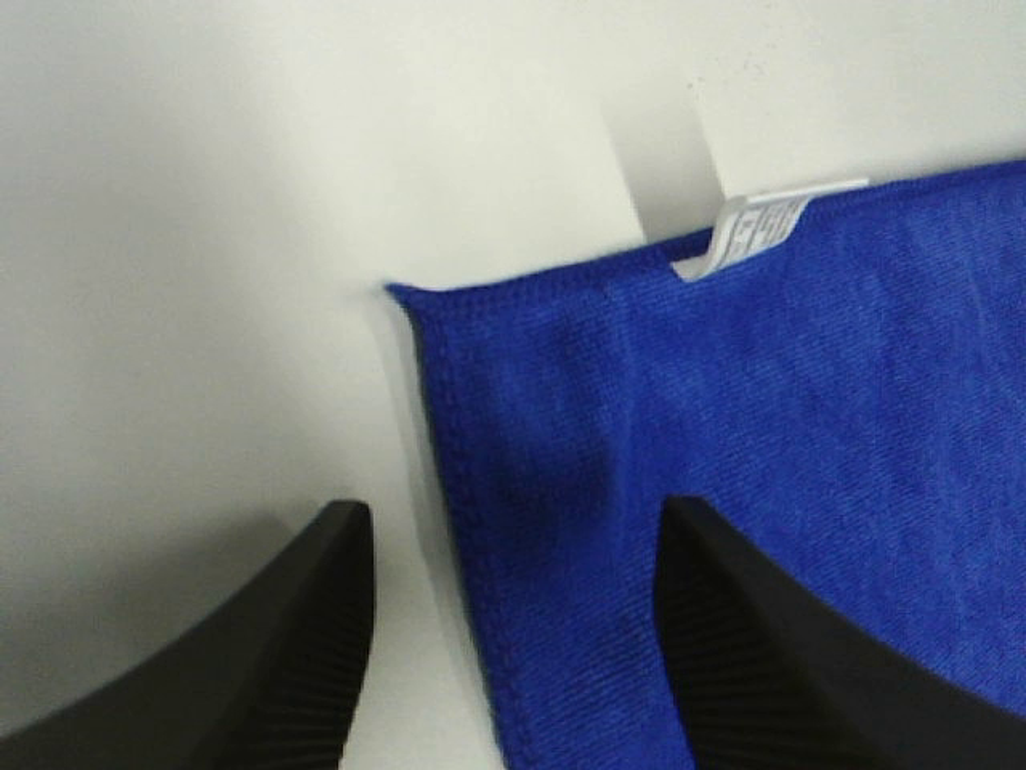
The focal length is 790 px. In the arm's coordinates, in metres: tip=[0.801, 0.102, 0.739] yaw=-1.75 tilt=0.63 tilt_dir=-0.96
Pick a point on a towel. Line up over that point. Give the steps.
Towel: pixel (770, 448)
Where the gripper would land: (469, 543)
Error right in the image ≈ 0.070 m
Error up in the image ≈ 0.015 m
Image right, in the arm's axes = (cos(yaw), sin(yaw)) = (cos(-1.75), sin(-1.75)) = (-0.178, -0.984)
Image up, in the arm's axes = (-sin(yaw), cos(yaw)) = (0.984, -0.178)
Move = error right × image right + error up × image up = 0.070 × (-0.178, -0.984) + 0.015 × (0.984, -0.178) = (0.002, -0.072) m
Goal = tip + move = (0.801, 0.102) + (0.002, -0.072) = (0.803, 0.030) m
Distance to move = √(0.002² + (-0.072)²) = 0.072 m
Lined up to begin with (within 0.02 m)? 0.072 ≥ 0.02, so no
